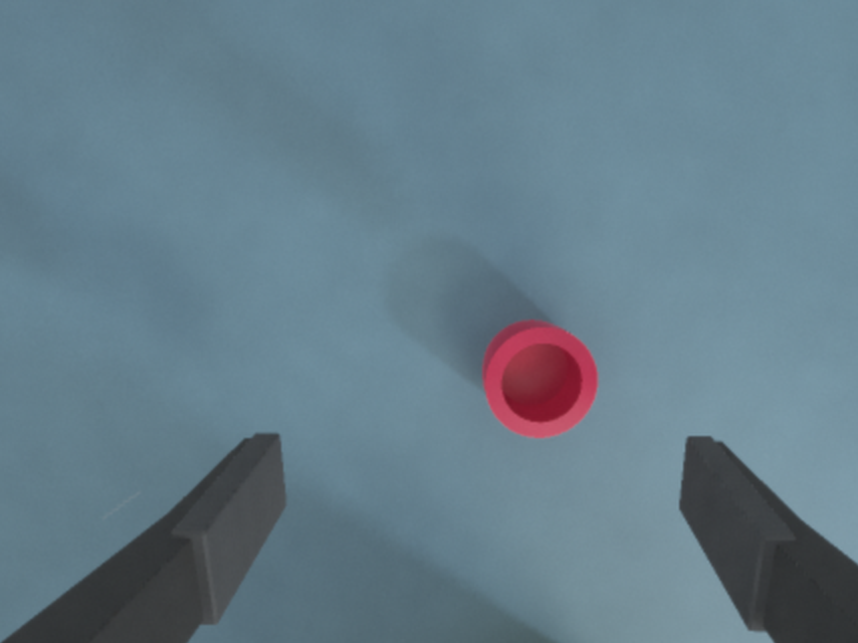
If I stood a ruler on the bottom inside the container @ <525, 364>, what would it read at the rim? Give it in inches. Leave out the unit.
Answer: 0.5
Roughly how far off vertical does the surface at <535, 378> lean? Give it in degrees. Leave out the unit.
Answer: 90
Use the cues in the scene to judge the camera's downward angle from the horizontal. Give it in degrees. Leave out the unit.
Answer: 80
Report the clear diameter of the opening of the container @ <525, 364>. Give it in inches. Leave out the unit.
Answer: 0.9
